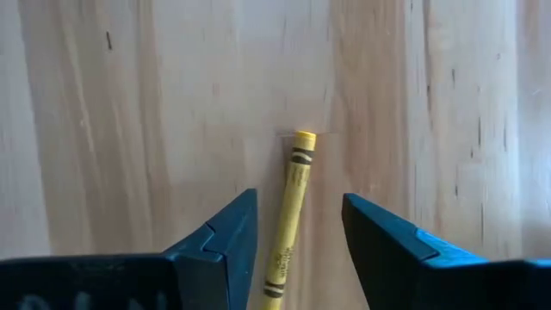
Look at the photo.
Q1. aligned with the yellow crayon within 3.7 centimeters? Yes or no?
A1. Yes.

